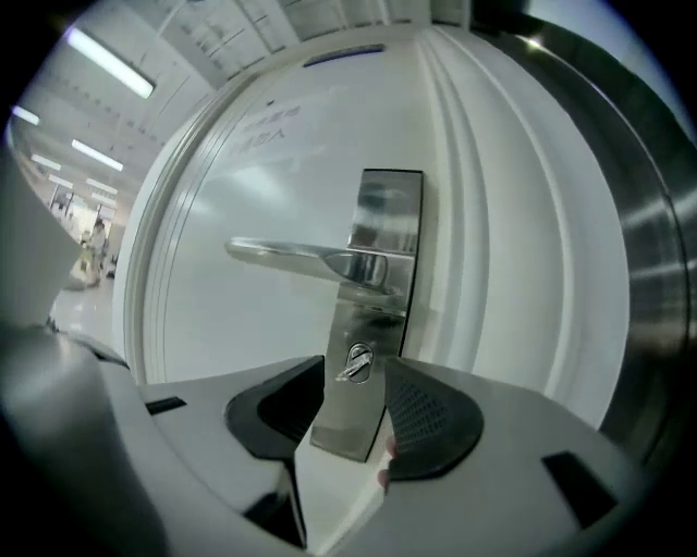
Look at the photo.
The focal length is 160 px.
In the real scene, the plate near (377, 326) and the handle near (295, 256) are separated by 0.09m, point to point.
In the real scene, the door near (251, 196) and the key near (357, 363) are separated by 0.28m, point to point.
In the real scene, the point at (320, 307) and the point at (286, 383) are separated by 0.10m, point to point.
